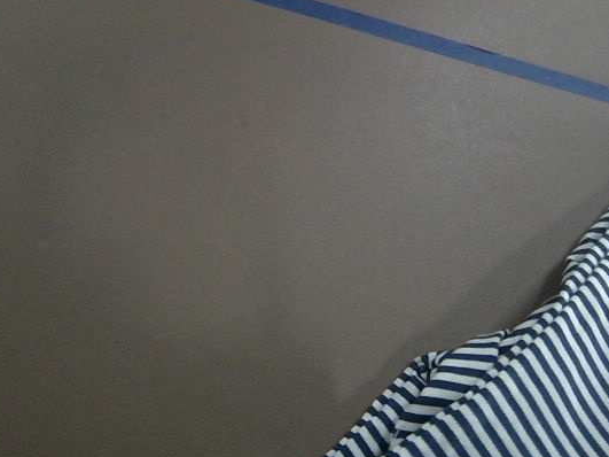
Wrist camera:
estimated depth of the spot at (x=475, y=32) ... 26.4 cm
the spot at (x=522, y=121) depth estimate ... 25.4 cm
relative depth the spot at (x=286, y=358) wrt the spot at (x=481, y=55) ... -5.4 cm
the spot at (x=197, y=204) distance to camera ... 21.6 cm
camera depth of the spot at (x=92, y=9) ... 23.4 cm
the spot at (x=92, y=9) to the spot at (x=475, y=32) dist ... 18.0 cm
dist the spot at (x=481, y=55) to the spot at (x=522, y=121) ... 3.8 cm
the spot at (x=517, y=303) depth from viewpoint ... 22.6 cm
